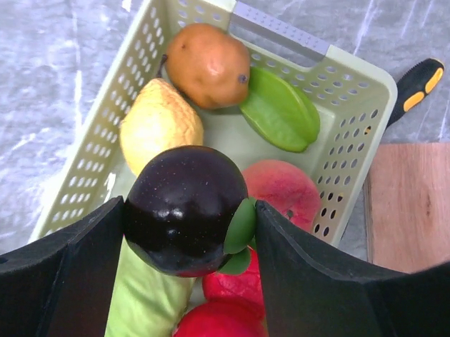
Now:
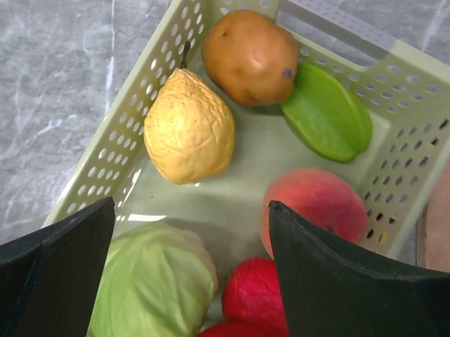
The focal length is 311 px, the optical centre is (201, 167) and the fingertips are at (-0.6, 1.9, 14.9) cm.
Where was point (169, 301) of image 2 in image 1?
[156, 290]
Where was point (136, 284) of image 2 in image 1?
[125, 278]
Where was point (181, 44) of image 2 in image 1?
[144, 57]
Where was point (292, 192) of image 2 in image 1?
[255, 182]
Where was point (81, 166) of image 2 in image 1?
[63, 176]
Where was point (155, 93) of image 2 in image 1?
[124, 103]
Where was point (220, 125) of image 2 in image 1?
[192, 132]
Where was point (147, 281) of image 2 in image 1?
[135, 275]
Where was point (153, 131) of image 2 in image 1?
[131, 137]
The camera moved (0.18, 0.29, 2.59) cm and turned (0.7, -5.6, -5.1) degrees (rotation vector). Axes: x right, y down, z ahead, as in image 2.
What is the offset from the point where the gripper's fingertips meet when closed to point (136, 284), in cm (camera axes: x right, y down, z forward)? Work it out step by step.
In image 1: (125, 278)
Lens distortion: small, but the shift is too small to rely on once the turn is undone
Depth by eye ~ 19.4 cm
Right of the camera = (x - centre x) * depth / focal length = (136 - 201) * 19.4 / 311 = -4.1 cm
Down from the camera = (y - centre y) * depth / focal length = (284 - 167) * 19.4 / 311 = 7.3 cm
From the fingertips = (right, down, depth) - fingertips = (-4.1, 7.3, 19.4) - (-0.6, 1.9, 14.9) = (-3.5, 5.4, 4.5) cm
Between the fingers? no
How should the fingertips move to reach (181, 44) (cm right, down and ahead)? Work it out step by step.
In image 1: (144, 57)
Lens distortion: small
Corrected for the turn = (144, 57) rotated by (-0.7, 5.6, 5.1) degrees = (185, 59)
Shift in y = 59 - 44 = 15 px
Pixels from centre = 59 - 167 = -108 px
Depth = (focal length * move down - pixels from centre * move ahead) / shift = (311 * 0.29 - (-108) * 2.59) / 15 = (90.19 - (-279.72)) / 15 = 369.91 / 15 = 24.7 cm
Right of the camera = (x - centre x) * depth / focal length = (181 - 201) * 24.7 / 311 = -1.6 cm
Down from the camera = (y - centre y) * depth / focal length = (44 - 167) * 24.7 / 311 = -9.8 cm
From the fingertips = (right, down, depth) - fingertips = (-1.6, -9.8, 24.7) - (-0.6, 1.9, 14.9) = (-1.0, -11.7, 9.8) cm
Between the fingers? no
